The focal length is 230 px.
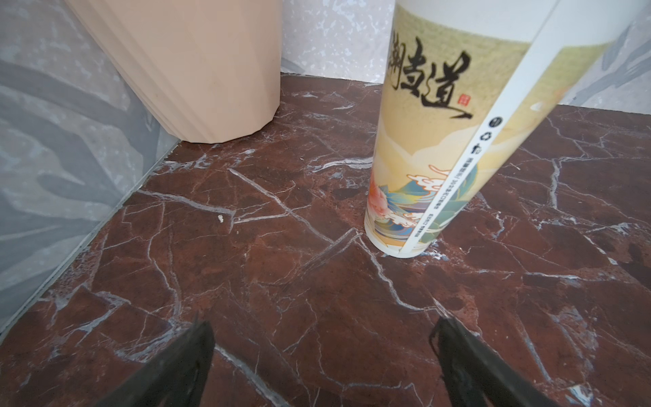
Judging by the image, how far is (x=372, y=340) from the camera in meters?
0.156

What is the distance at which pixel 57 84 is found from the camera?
0.213 metres

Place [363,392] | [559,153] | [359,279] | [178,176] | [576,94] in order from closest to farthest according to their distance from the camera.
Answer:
[363,392] < [359,279] < [178,176] < [559,153] < [576,94]

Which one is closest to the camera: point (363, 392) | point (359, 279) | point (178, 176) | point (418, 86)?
point (418, 86)

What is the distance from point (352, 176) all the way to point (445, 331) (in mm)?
178

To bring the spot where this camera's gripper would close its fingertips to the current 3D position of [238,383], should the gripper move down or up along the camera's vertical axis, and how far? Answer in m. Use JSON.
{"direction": "down", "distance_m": 0.054}

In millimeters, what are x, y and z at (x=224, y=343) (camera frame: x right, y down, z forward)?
(-67, 89, 154)

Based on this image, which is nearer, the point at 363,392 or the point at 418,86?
the point at 418,86

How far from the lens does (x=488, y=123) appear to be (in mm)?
90

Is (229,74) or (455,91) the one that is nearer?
(455,91)

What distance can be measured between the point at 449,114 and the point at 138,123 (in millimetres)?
347

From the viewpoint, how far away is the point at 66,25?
208 millimetres

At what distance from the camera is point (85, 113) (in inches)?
9.40

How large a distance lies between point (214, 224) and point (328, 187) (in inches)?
4.48

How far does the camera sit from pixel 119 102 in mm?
264

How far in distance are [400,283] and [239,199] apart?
164 mm

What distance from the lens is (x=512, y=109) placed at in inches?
3.34

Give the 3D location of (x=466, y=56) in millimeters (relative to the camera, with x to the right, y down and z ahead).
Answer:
(48, -46, 77)

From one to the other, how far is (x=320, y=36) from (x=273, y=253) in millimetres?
338

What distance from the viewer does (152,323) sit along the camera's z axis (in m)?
0.160

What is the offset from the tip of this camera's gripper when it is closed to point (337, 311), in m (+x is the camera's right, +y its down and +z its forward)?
(0.010, 0.024, 0.072)

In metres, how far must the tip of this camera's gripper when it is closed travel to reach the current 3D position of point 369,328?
0.079

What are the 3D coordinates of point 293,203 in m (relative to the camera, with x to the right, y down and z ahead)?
(-0.030, 0.001, 0.225)

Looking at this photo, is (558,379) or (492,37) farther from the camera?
(558,379)

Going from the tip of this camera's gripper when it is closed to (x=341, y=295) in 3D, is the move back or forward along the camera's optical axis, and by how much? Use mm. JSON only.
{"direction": "forward", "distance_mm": 78}

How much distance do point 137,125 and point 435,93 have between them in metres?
0.342

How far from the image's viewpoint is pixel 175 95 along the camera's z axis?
215 mm
